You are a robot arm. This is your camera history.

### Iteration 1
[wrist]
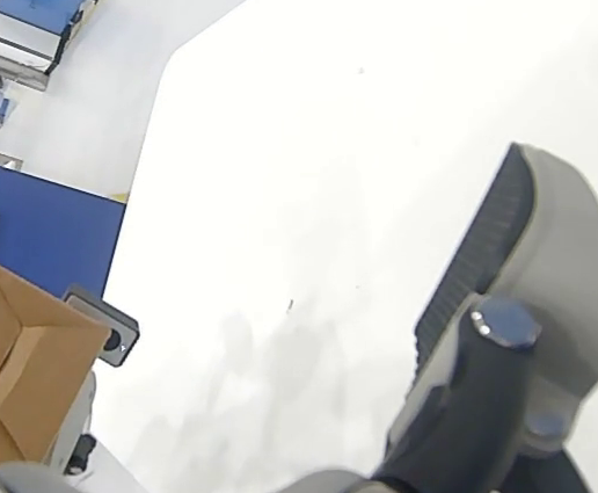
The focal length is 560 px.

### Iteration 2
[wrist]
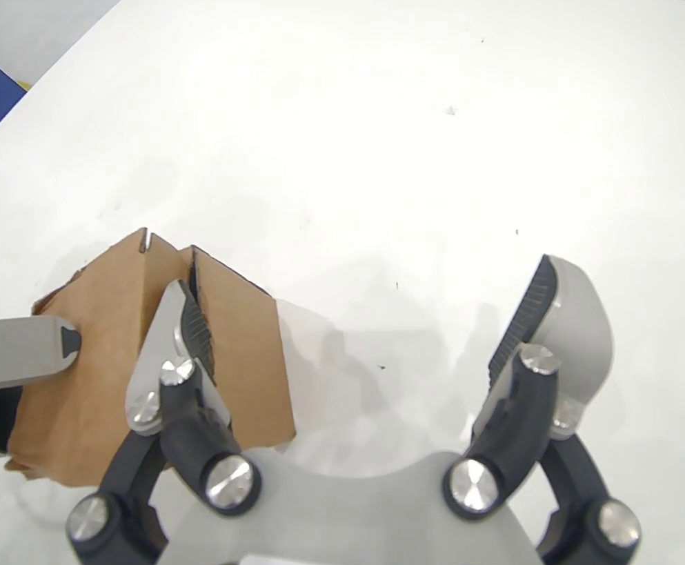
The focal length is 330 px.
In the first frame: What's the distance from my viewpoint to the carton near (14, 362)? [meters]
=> It's about 0.276 metres away.
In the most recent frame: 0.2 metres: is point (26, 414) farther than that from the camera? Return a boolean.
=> false
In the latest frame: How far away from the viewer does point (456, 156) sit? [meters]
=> Around 0.220 metres.
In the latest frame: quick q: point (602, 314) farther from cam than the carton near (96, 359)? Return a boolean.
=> false
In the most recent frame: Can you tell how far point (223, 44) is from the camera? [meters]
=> 0.328 metres.
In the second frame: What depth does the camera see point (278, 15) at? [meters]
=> That's 0.326 metres.
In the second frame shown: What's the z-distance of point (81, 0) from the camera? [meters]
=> Estimated at 2.142 metres.
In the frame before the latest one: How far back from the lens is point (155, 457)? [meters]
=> I'd say 0.593 metres.
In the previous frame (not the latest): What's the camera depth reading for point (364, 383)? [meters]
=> That's 0.406 metres.
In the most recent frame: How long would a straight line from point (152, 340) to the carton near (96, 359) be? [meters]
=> My estimate is 0.046 metres.
